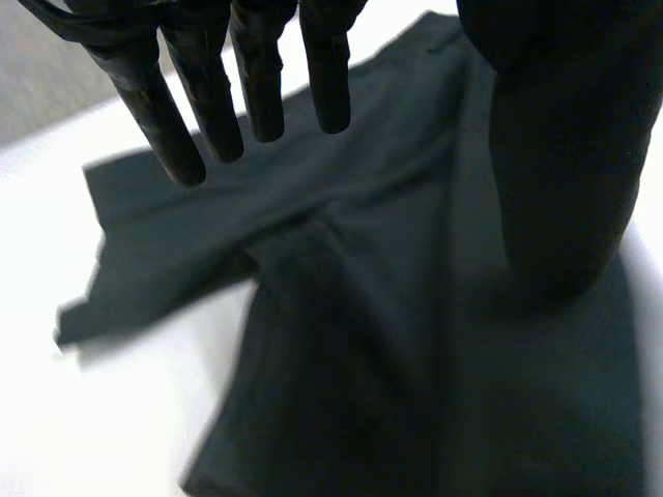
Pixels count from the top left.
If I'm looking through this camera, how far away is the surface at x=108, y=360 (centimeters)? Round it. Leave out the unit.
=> 29
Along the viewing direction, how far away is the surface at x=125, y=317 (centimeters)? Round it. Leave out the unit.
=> 31
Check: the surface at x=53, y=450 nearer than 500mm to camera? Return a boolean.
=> True
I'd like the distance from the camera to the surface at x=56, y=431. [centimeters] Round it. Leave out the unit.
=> 26
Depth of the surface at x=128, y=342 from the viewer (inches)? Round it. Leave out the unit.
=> 12
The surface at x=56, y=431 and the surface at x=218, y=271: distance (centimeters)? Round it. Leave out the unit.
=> 15
